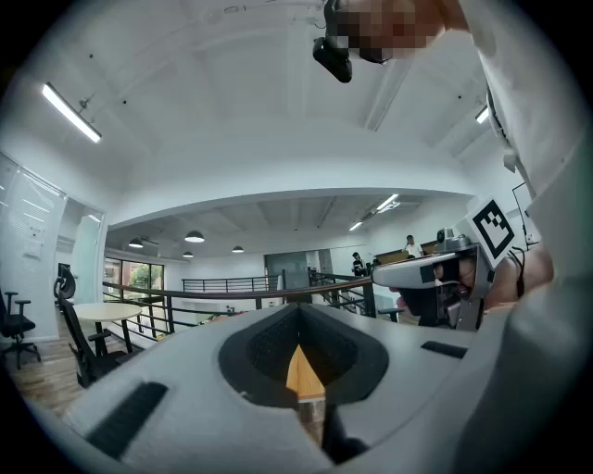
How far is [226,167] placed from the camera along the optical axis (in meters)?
1.78

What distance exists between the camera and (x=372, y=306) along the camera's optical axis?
4.568 feet

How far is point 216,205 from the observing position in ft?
5.89

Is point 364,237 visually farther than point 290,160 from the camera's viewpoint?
Yes

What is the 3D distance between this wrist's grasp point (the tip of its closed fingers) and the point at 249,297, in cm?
156.6

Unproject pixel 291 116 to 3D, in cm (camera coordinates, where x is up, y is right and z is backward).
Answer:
(204.7, -7.3, -199.0)

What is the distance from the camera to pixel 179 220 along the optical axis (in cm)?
467.6

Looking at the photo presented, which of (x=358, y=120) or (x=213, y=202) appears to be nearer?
(x=213, y=202)

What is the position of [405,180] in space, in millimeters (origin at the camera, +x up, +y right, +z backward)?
(860, 1726, -1791)

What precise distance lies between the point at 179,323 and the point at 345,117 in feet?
13.42

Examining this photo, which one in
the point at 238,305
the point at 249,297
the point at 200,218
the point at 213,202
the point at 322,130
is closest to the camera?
the point at 249,297

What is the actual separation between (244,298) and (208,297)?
45.7 cm

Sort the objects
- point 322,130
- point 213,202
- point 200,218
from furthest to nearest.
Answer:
point 200,218 → point 322,130 → point 213,202

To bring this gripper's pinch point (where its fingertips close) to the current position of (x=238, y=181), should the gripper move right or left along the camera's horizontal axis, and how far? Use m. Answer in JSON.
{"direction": "left", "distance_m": 0.760}

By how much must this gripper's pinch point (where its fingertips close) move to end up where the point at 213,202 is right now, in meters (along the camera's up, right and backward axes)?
(0.485, -1.101, -1.578)

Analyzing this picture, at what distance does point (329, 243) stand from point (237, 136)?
19.581 feet

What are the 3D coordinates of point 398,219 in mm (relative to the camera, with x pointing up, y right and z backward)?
(619, 4349, -5110)

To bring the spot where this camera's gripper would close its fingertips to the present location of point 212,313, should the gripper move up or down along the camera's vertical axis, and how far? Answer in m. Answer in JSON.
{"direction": "down", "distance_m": 0.890}

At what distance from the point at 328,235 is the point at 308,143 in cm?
546.6

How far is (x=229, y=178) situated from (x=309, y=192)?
1.11 meters

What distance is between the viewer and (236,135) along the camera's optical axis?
1.93 meters

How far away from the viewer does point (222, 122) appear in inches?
77.93

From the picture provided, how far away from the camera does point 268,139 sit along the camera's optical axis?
6.210ft

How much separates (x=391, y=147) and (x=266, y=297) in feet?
9.99

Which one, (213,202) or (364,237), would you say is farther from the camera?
(364,237)

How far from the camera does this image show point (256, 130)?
194.6 centimetres

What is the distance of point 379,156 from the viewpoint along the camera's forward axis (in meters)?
1.88
